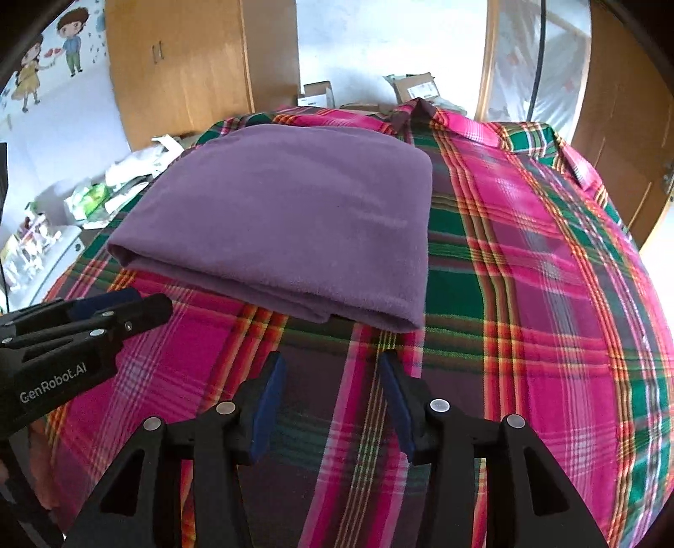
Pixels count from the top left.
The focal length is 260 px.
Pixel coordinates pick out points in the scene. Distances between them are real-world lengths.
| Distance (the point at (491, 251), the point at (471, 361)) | 9.8 cm |
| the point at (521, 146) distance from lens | 31.1 cm |
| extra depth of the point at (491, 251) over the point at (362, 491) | 8.7 cm |
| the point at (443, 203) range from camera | 21.1 cm |
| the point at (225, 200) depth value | 14.7 cm |
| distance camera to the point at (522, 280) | 15.3 cm |
